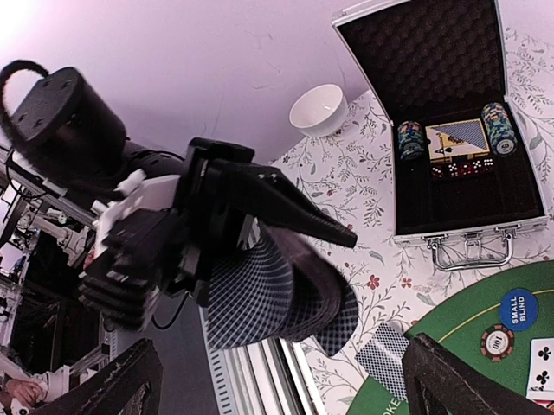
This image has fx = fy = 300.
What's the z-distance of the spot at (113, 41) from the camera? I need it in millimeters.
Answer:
approximately 432 mm
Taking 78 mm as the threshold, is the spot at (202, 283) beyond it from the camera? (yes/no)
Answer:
yes
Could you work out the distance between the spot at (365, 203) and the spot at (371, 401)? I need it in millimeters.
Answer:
approximately 284 mm
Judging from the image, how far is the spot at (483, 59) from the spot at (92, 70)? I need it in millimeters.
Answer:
approximately 661 mm
